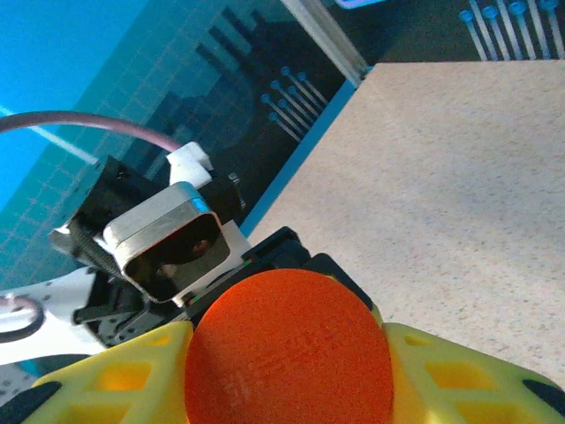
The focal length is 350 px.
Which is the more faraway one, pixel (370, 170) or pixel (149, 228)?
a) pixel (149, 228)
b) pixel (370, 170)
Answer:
b) pixel (370, 170)
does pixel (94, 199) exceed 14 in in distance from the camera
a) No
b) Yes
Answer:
a) No
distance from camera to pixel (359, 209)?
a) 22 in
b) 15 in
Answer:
a) 22 in
